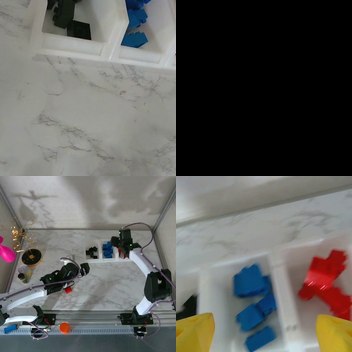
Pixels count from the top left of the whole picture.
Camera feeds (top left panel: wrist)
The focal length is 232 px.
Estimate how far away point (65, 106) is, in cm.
32.2
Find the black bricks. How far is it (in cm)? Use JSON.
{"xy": [65, 7], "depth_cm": 33.8}
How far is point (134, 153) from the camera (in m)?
0.35
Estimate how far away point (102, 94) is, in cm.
36.2
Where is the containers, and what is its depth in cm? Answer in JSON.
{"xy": [106, 51], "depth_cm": 34.1}
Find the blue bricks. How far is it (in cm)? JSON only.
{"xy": [139, 4], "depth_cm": 42.4}
